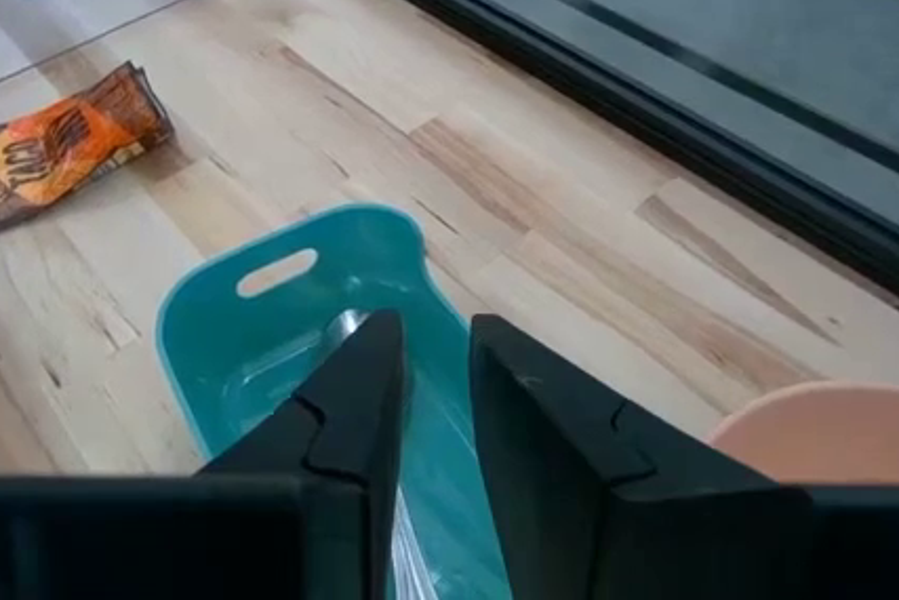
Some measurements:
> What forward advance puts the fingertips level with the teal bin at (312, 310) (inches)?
approximately 6.2 inches
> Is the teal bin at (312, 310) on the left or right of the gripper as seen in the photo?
left
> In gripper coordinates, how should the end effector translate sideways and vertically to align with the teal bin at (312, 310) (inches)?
left by 1.5 inches and down by 3.1 inches
